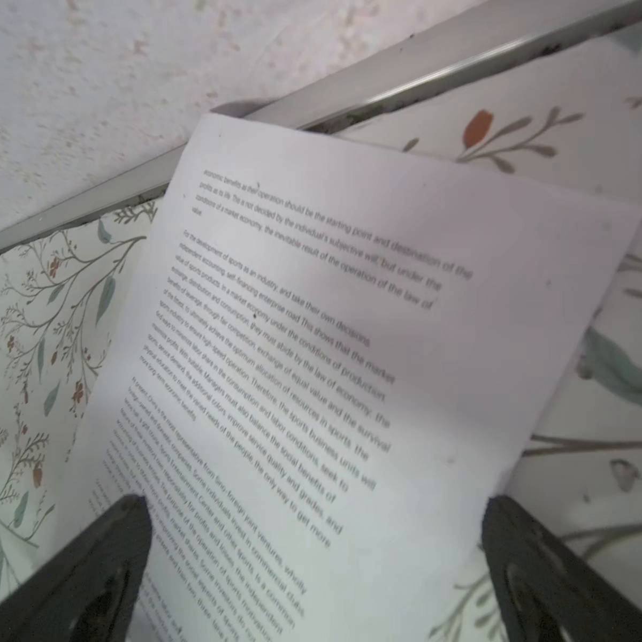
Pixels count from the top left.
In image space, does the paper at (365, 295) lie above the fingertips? yes
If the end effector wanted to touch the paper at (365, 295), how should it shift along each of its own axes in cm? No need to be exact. 2 right, 3 up, 6 forward
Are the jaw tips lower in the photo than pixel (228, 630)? no
